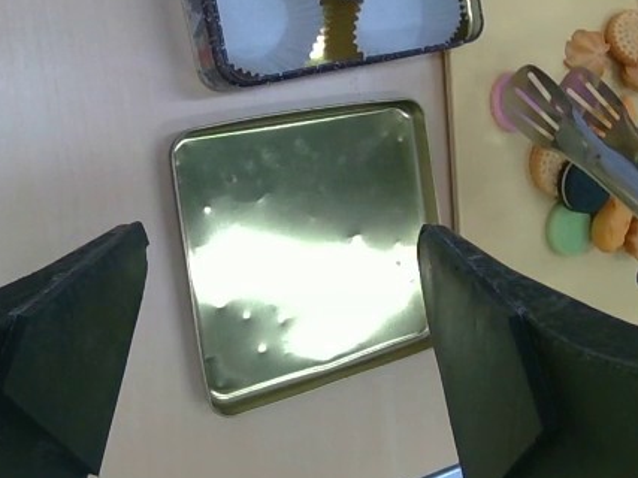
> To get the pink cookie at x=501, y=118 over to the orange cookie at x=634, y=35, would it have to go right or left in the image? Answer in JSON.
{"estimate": "right"}
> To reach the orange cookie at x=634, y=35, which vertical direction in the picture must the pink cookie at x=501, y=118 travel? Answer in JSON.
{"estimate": "up"}
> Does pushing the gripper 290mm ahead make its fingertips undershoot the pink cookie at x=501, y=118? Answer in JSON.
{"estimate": false}
